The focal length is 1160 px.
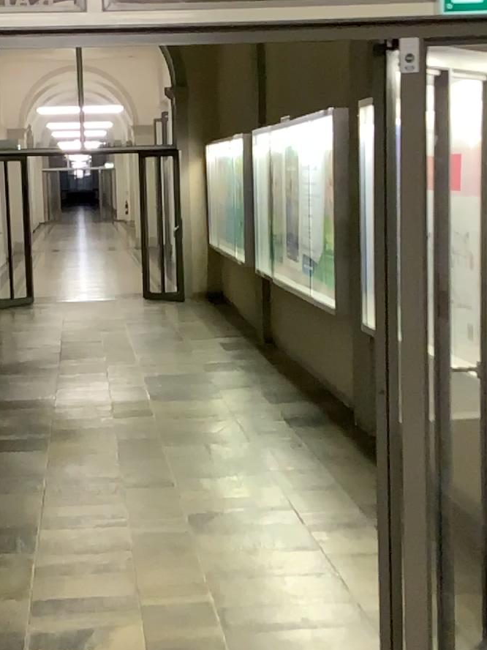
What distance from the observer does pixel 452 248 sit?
3.50 meters

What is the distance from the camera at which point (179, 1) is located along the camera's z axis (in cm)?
306

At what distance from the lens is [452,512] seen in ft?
12.5

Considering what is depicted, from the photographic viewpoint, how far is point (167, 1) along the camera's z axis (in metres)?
3.07

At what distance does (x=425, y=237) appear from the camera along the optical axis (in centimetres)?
355
